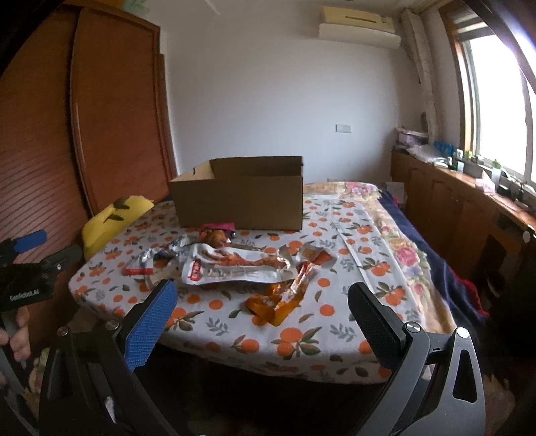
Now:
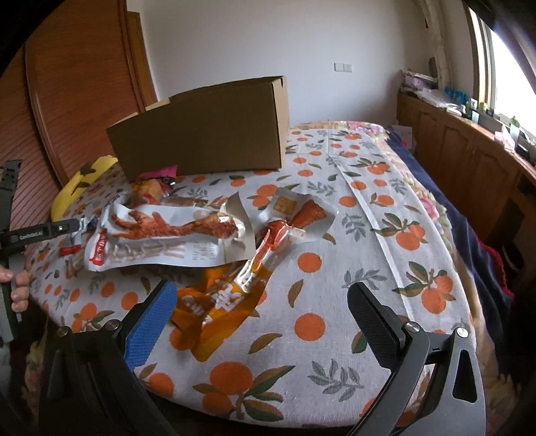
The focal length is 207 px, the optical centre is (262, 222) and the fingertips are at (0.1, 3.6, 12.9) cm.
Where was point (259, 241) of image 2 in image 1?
[299, 270]
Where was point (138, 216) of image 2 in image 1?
[224, 253]
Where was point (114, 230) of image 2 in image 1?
[206, 260]
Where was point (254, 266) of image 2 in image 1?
[297, 282]
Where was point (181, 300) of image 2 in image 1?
[260, 299]
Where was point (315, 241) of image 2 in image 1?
[326, 272]
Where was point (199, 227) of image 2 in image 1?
[267, 262]
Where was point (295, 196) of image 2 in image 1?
[314, 248]
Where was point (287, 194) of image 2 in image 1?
[310, 247]
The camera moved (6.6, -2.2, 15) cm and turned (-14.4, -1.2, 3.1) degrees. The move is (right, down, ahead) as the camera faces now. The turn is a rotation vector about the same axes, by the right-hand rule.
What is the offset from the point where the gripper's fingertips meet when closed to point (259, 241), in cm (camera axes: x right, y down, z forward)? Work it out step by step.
In image 1: (299, 270)
Lens distortion: small
With the camera's turn undone = (299, 270) rotated by (14.4, 1.2, -3.1) degrees = (304, 215)
Parallax in x = 304 - 259 = 45 px
Pixels from centre = 304 - 262 = 42 px
Depth = (focal length × move right - pixels from centre × move ahead) / parallax = (207 × 6.6 - 42 × 15) / 45 = (1366.2 - 630) / 45 = 736.2 / 45 = 16.4 cm
Right of the camera = (x - centre x) × depth / focal length = (259 - 262) × 16.4 / 207 = -0.2 cm
Down from the camera = (y - centre y) × depth / focal length = (241 - 222) × 16.4 / 207 = 1.5 cm
Offset = (right, down, depth) - fingertips = (-0.2, 1.5, 16.4) - (0.1, 3.6, 12.9) = (-0.3, -2.1, 3.5) cm
Between the fingers? no
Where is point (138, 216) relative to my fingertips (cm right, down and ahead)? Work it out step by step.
In image 1: (224, 253)
Lens distortion: too large to triangulate
Depth ≈ 17.2 cm
Right of the camera ≈ -11.9 cm
Down from the camera ≈ -0.6 cm
Offset = (right, down, depth) - fingertips = (-11.9, -0.6, 17.2) - (0.1, 3.6, 12.9) = (-12.0, -4.2, 4.3) cm
Between the fingers? no
